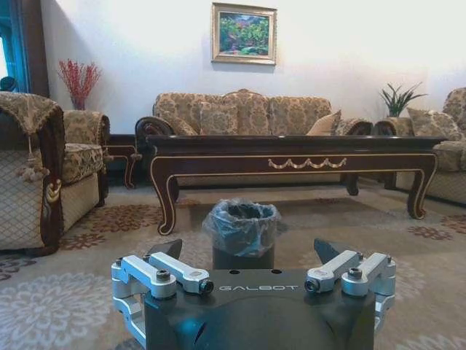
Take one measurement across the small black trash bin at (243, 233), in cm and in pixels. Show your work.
Real size ≈ 22.3 cm
Edge pixels: (209, 233), (276, 233)
Size in the image = 276 − 209 = 67 px
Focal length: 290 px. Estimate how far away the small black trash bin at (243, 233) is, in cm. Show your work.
Depth = focal length × real size / size in the image = 290 × 22.3 / 67 = 96.5 cm
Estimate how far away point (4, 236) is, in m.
1.153
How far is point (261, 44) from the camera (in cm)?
349.5
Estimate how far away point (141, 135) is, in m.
2.475
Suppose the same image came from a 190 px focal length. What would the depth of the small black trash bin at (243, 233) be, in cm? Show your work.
Depth = focal length × real size / size in the image = 190 × 22.3 / 67 = 63.2 cm
